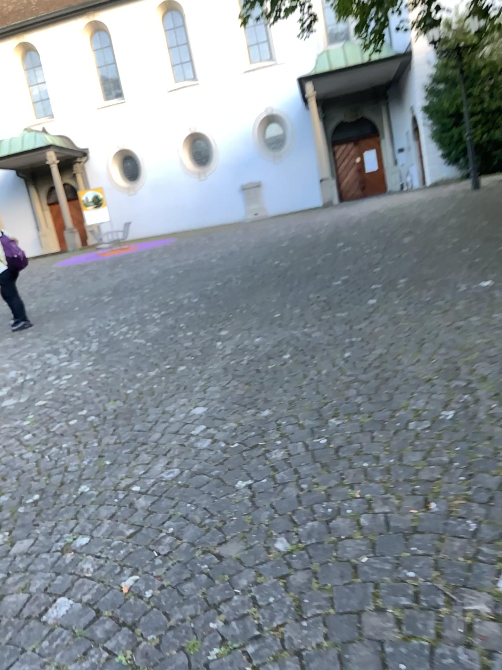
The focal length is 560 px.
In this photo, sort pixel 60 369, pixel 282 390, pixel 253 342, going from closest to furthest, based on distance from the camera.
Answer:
1. pixel 282 390
2. pixel 253 342
3. pixel 60 369

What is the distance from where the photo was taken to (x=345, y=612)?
159 centimetres

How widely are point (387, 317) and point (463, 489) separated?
8.06 feet

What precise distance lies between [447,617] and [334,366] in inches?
83.0

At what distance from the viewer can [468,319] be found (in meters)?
3.85

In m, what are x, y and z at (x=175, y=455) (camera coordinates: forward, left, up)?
(2.81, 0.37, -0.64)

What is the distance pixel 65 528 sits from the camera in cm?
237

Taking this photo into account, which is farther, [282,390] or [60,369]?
[60,369]

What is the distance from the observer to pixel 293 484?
7.56 feet

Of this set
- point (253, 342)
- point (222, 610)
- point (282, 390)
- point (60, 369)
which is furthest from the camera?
point (60, 369)

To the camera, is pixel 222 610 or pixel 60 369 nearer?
pixel 222 610

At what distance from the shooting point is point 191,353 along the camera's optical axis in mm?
4504

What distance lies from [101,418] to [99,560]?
1499 mm

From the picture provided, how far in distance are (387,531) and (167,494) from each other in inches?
39.2

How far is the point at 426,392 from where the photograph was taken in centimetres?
285

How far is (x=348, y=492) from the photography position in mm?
2158

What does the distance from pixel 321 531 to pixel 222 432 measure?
108 centimetres

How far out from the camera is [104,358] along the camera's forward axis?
4.91 meters

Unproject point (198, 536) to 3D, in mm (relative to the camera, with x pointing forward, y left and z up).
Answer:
(2102, 191, -780)

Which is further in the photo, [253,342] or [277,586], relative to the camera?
[253,342]

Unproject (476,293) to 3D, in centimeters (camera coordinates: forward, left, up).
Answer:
(445, -179, 27)

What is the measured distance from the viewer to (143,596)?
184 cm

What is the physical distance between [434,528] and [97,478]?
5.34ft
